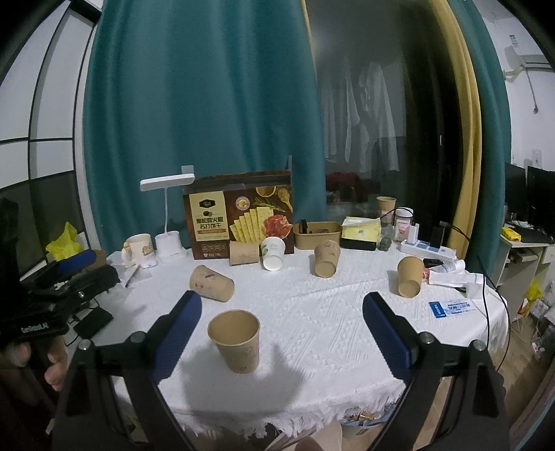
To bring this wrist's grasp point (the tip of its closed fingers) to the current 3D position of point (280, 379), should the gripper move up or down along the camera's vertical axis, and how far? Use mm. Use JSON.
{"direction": "down", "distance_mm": 181}

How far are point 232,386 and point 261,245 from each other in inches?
16.59

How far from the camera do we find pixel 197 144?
0.640 metres

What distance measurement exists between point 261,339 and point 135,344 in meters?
0.319

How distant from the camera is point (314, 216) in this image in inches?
29.61

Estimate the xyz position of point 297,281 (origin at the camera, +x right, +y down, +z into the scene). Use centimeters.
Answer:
(4.1, 12.1, 51.7)

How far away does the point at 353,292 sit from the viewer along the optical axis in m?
0.450

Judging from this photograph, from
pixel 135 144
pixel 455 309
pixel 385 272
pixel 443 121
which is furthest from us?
pixel 443 121

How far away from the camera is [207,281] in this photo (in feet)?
1.426

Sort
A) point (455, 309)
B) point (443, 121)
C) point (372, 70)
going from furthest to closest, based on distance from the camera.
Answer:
1. point (372, 70)
2. point (443, 121)
3. point (455, 309)

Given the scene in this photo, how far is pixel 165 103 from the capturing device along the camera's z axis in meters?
0.563

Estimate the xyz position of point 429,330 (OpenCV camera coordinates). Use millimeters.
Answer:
(280, 184, 295)

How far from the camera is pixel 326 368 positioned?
0.273 metres

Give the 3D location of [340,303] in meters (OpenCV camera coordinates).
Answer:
(0.127, 0.151, 0.422)

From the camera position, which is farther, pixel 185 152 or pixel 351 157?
pixel 351 157

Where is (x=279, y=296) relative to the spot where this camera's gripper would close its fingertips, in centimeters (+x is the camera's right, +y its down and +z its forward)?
(-0.4, 10.7, 33.7)

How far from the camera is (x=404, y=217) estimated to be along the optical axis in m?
0.636

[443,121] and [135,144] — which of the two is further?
[443,121]

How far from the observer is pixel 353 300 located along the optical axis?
0.424m

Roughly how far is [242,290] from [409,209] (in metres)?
0.603

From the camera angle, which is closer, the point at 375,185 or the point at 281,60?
the point at 281,60

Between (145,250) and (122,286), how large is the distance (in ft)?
0.545

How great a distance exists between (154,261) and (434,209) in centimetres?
136.0

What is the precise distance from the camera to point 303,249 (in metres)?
0.693

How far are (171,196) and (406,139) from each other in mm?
1349

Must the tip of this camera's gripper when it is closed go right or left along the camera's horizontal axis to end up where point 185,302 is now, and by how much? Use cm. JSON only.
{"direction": "left", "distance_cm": 5.0}

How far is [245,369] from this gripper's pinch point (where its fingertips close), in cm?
22.4
